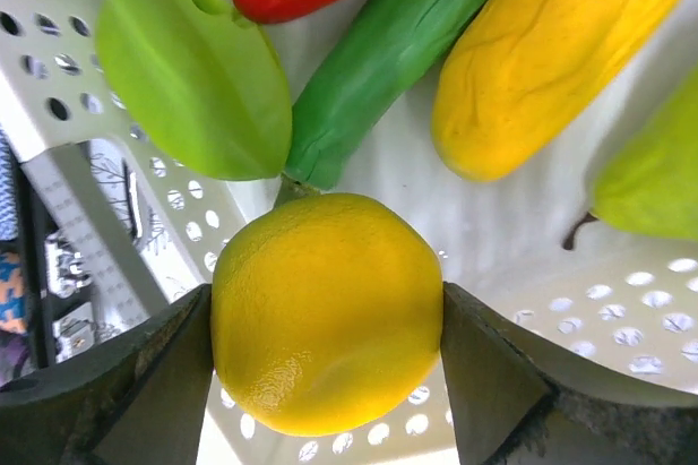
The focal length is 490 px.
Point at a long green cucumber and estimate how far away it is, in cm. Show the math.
Pixel: (414, 17)
Endpoints: (349, 26), (417, 80)
Size in pixels = √((417 − 349)² + (80 − 26)²) = 87 px
Actual size ≈ 3.1 cm
Distance from the camera = focal length × actual size / size in pixels = 490 × 3.1 / 87 = 17.5 cm
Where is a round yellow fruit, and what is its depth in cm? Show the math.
Pixel: (327, 277)
Endpoints: (327, 194), (327, 433)
Size in pixels = 433 − 194 = 239 px
Actual size ≈ 6.3 cm
Distance from the camera = focal length × actual size / size in pixels = 490 × 6.3 / 239 = 12.9 cm
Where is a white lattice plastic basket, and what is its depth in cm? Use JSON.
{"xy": [680, 311], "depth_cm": 15.9}
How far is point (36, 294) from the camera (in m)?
0.23
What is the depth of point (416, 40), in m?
0.17
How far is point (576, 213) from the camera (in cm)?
20.3
